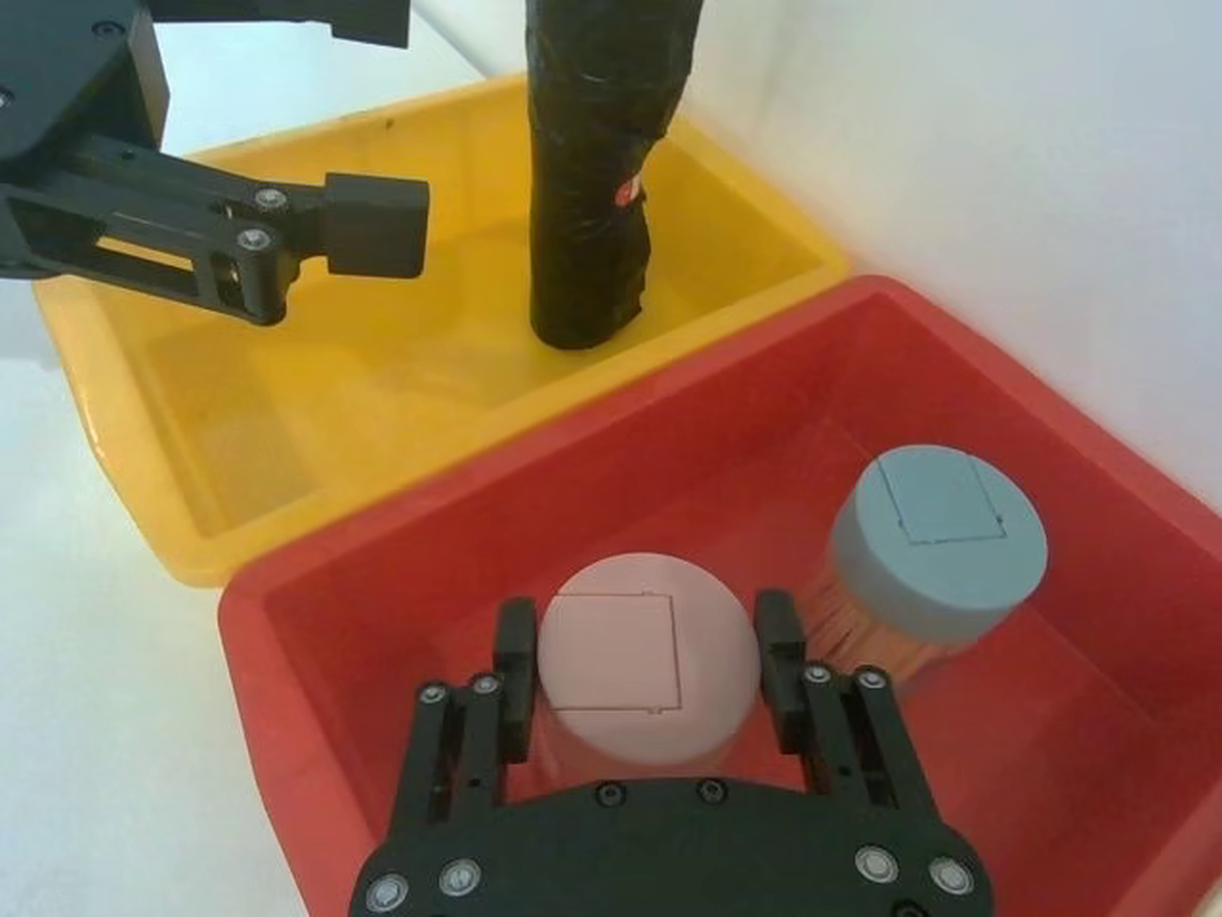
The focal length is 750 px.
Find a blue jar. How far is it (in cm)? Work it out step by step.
Position in the image: (946, 547)
Endpoints: (834, 527), (1009, 615)
Size in pixels = sqrt((1009 - 834)**2 + (615 - 527)**2) = 196 px
Real size ~ 4.5 cm
Depth = focal length * real size / size in pixels = 750 * 4.5 / 196 = 17.2 cm
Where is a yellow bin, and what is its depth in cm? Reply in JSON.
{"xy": [287, 440], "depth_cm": 28.2}
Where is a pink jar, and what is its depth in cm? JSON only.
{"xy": [640, 688], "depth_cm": 15.5}
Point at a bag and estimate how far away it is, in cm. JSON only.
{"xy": [592, 174], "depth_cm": 23.3}
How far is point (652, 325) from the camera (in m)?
0.321
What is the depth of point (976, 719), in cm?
23.7
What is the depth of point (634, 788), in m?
0.109
